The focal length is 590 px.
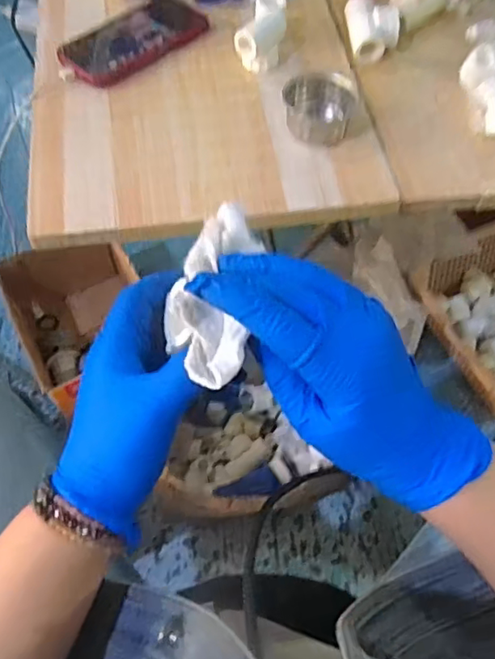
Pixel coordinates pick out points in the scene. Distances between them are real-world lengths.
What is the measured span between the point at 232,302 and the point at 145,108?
441 millimetres

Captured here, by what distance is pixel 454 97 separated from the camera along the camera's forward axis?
2.196ft

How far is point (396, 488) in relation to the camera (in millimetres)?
285

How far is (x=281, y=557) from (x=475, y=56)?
2.198 feet

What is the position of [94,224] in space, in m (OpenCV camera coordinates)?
(-0.140, -0.096, 0.549)

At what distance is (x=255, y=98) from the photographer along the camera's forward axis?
64.4cm

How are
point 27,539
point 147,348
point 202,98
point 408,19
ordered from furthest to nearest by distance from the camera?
point 408,19 → point 202,98 → point 147,348 → point 27,539

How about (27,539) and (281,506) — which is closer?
(27,539)

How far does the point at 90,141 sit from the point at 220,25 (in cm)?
23.4

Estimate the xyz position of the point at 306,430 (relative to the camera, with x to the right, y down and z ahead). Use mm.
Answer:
(28, 48, 280)

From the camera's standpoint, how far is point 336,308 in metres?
0.272

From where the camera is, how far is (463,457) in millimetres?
283

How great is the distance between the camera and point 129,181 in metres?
0.572

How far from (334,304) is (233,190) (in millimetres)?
323

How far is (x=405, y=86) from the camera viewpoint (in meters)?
0.674

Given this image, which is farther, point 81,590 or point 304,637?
point 304,637

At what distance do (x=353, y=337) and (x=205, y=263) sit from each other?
85mm

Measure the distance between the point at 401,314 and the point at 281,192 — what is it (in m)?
0.333

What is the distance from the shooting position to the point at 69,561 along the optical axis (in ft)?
0.927

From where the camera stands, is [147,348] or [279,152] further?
[279,152]

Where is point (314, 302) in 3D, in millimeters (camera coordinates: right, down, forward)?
(30, -12, 268)

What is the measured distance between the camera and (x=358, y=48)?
0.672 meters

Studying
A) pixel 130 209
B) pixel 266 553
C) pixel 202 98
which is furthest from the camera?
pixel 266 553
